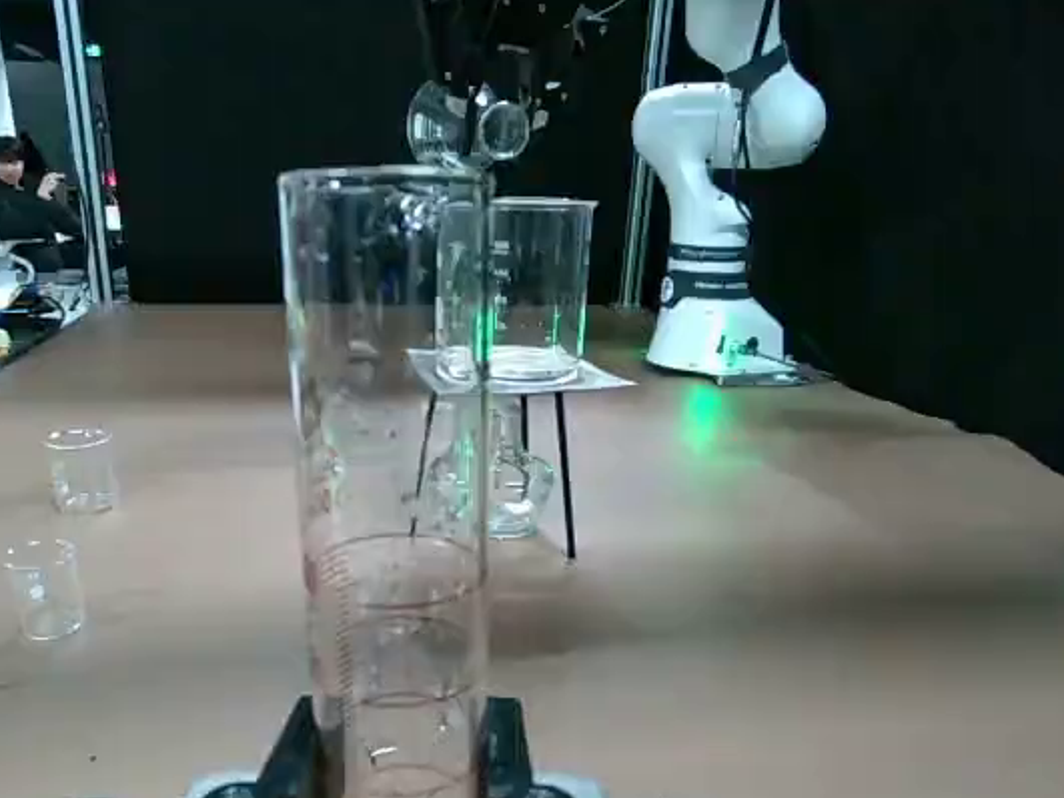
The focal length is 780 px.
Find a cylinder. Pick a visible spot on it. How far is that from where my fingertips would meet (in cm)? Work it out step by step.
Where the fingertips would meet: pixel (411, 736), depth ~ 15.6 cm
Cylinder: pixel (393, 504), depth ~ 11.9 cm
Ahead = object depth - fingertip depth = 11.9 - 15.6 = -3.7 cm
Right of the fingertips ~ -0.1 cm
Down from the fingertips ~ -4.8 cm
Total distance = sqrt(ahead**2 + right**2 + down**2) = sqrt((-3.7)**2 + (-0.1)**2 + (-4.8)**2) = 6.1 cm
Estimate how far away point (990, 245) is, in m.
0.881
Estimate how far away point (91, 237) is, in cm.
154.9
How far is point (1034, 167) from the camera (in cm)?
82.2
